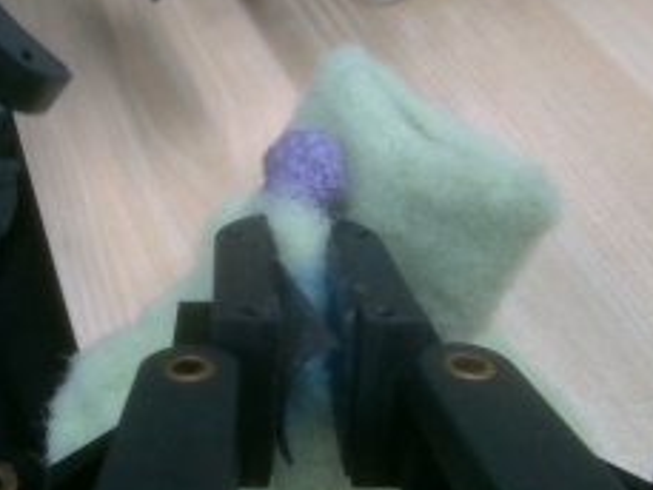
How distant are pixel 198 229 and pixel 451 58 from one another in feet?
0.34

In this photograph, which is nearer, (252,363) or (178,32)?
(252,363)

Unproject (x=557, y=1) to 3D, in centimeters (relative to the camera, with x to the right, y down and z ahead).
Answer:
(7.7, -8.3, 22.1)

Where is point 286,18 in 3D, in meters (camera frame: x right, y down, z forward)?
(-0.015, -0.085, 0.230)

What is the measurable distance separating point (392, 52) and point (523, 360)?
0.11 metres

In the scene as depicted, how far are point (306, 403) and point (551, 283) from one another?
0.11 metres

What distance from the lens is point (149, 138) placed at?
212 millimetres

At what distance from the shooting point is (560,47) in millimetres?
213

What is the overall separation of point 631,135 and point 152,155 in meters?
0.15

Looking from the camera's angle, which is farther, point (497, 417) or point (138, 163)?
point (138, 163)

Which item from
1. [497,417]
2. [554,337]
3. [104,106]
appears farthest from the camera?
[104,106]

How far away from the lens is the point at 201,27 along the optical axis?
233 mm

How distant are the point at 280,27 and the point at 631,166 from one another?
0.12 metres

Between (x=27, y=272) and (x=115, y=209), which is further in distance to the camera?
(x=27, y=272)

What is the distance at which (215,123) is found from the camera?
21.3cm

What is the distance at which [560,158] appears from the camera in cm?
19.6

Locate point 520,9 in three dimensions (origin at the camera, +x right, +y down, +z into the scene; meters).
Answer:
(0.065, -0.081, 0.221)

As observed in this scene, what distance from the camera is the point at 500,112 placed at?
204 millimetres

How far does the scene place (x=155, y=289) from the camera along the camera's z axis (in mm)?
188

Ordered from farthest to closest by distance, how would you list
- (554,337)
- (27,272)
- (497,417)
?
(27,272)
(554,337)
(497,417)

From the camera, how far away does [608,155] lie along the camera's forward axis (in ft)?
0.64

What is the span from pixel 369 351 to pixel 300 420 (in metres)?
0.02

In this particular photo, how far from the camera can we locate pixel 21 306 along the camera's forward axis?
0.891 ft
